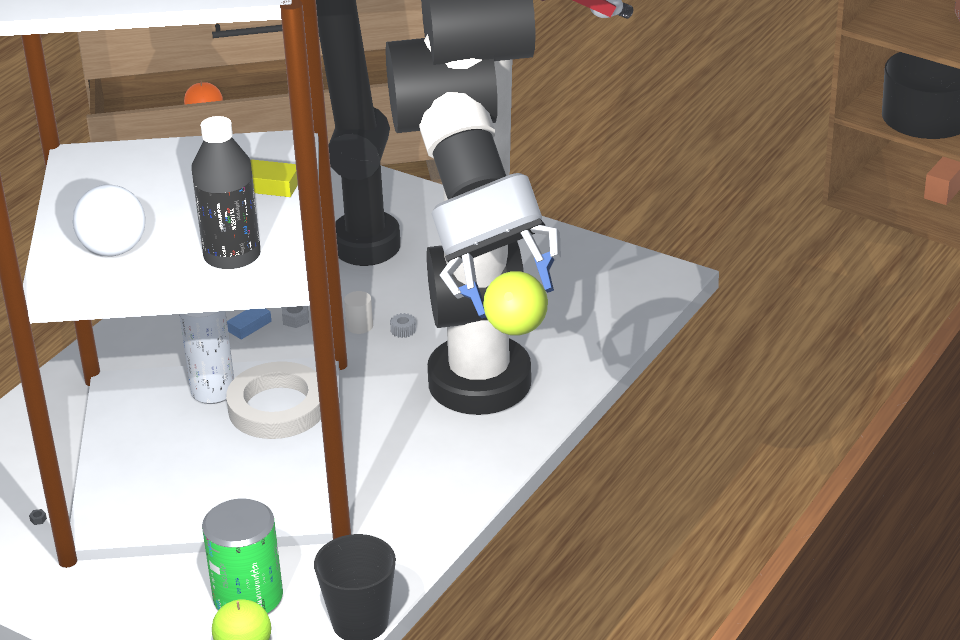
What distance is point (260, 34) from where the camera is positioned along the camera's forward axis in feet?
11.016

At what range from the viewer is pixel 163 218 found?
2149mm

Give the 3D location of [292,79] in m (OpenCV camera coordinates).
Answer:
(-0.172, -0.221, 1.877)

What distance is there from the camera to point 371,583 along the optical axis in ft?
6.990

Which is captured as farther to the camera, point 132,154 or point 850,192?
point 850,192

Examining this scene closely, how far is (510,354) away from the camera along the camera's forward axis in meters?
2.433

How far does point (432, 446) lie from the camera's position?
7.723 ft

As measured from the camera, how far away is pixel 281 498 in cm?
226.7

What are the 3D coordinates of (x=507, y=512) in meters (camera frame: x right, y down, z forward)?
(0.031, 0.215, 2.279)

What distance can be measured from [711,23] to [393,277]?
2.006 meters

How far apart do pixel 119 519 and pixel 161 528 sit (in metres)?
0.051

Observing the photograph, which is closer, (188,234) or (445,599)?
(188,234)

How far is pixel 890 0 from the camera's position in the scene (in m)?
3.715

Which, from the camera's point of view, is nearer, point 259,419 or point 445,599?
point 259,419

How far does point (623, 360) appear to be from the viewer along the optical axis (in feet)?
8.118

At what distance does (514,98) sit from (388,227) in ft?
5.237

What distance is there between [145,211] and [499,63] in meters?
0.412
